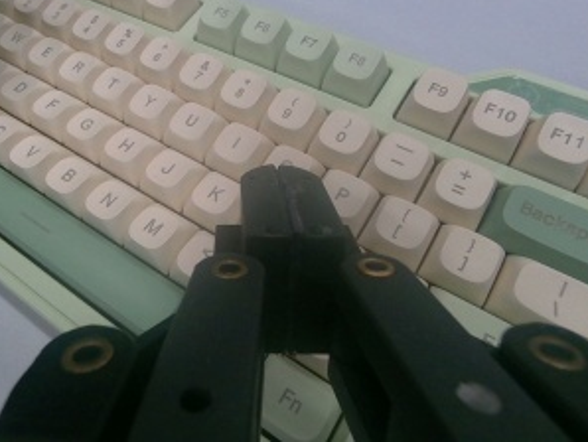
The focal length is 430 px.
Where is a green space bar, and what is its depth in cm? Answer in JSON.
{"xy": [115, 281], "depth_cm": 12.5}
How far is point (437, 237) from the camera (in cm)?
12.0
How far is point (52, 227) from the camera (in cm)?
13.3
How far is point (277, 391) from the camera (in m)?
0.104
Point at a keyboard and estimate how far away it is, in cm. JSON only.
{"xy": [64, 141], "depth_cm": 15.5}
